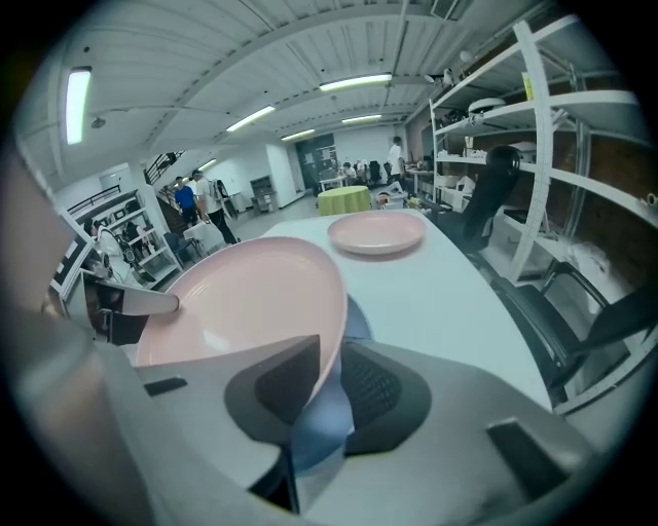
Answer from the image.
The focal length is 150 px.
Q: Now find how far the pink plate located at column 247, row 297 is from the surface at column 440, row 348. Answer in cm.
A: 23.0cm.
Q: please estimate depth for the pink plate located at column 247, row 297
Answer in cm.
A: 15.7cm.
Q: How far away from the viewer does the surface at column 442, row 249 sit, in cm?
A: 30.2cm.
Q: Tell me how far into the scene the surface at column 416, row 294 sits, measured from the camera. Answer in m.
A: 0.219m.
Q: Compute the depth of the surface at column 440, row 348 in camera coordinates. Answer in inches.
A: 5.6in.
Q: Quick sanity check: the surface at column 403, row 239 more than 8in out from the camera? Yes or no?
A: Yes.
